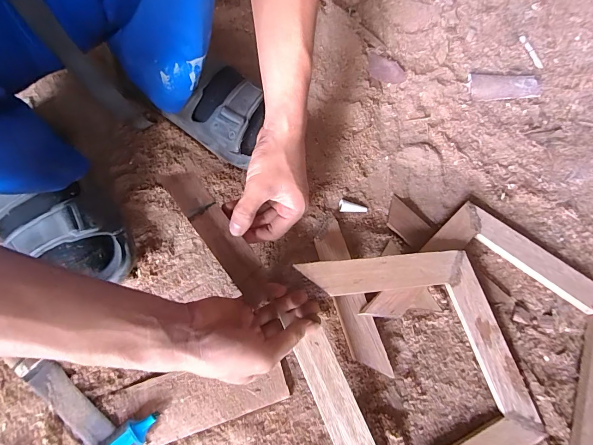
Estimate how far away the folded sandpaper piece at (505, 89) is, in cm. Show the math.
Edges: (468, 87), (540, 87)
Actual span ≈ 10.9 cm
Span in pixels = 540 - 468 = 72 px
Focal length ≈ 330 px
Depth = focal length * actual span / span in pixels = 330 * 10.9 / 72 = 50.0 cm
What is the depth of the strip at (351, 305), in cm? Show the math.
Edges: (330, 217), (389, 377)
Actual span ≈ 20.0 cm
Span in pixels = sqrt((389 - 330)^2 + (377 - 217)^2) = 171 px
Depth = focal length * actual span / span in pixels = 330 * 20.0 / 171 = 38.6 cm
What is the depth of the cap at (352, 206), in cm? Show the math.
Edges: (338, 206), (367, 207)
Actual span ≈ 3.7 cm
Span in pixels = sqrt((367 - 338)^2 + (207 - 206)^2) = 29 px
Depth = focal length * actual span / span in pixels = 330 * 3.7 / 29 = 42.1 cm
